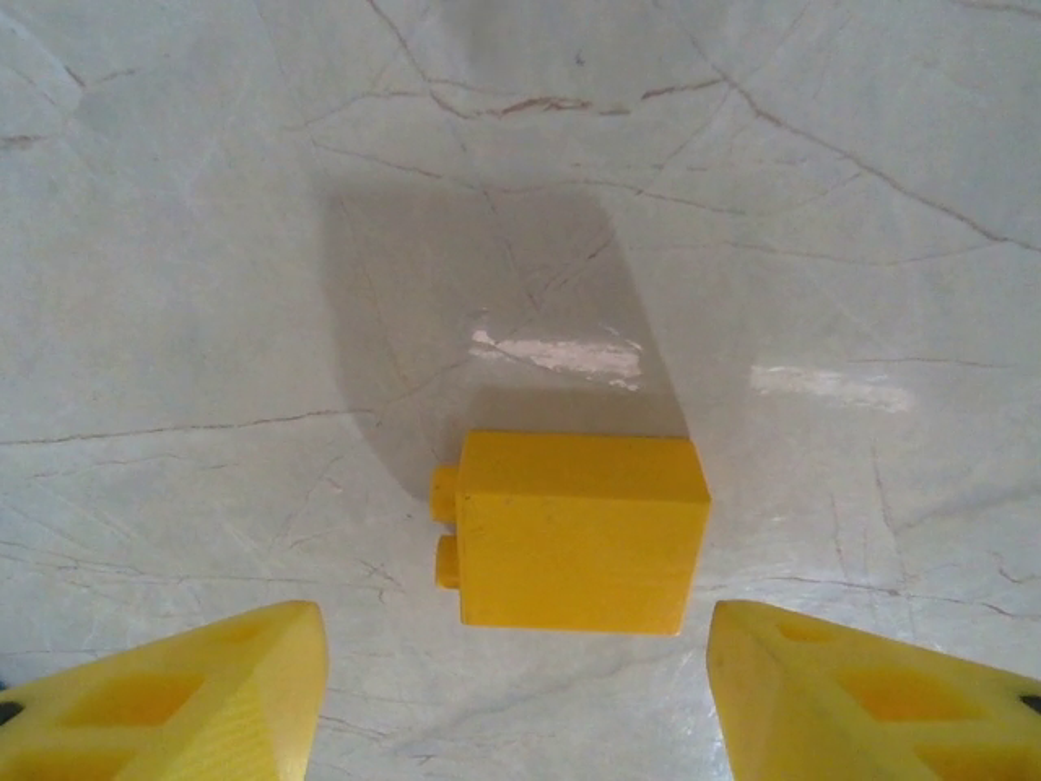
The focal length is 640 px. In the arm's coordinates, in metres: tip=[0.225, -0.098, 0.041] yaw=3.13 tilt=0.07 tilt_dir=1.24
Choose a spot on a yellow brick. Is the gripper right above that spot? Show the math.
Yellow brick: pixel (578, 529)
Where the gripper would land: (517, 573)
Gap right in the picture: about 0.010 m
Gap up in the picture: about 0.010 m
Picture right, in the arm's axes = (cos(yaw), sin(yaw)) = (cos(3.13), sin(3.13)) = (-1.000, 0.012)
Picture up, in the arm's axes = (-sin(yaw), cos(yaw)) = (-0.012, -1.000)
Move = gap right * picture right + gap up * picture up = 0.010 * (-1.000, 0.012) + 0.010 * (-0.012, -1.000) = (-0.010, -0.010) m
New position = tip + move = (0.225, -0.098) + (-0.010, -0.010) = (0.215, -0.108) m
Length of the move = sqrt((-0.010)^2 + (-0.010)^2) = 0.014 m
Lined up (within 0.02 m)? 0.014 < 0.02, so yes
